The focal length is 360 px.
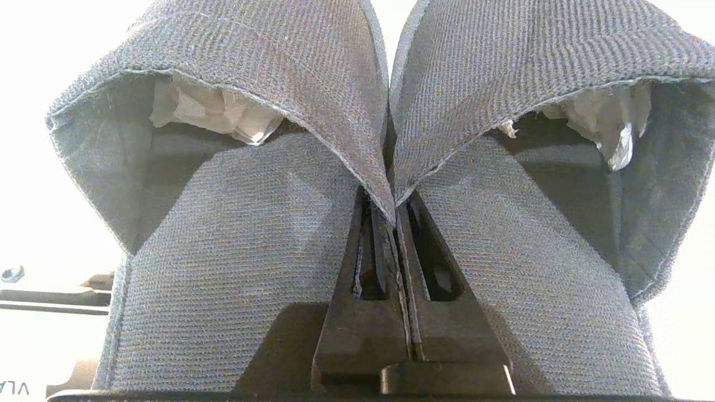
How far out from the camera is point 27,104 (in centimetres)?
56.9

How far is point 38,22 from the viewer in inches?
22.36

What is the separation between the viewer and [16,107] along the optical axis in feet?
1.870

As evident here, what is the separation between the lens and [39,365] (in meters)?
0.314

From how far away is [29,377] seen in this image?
313mm
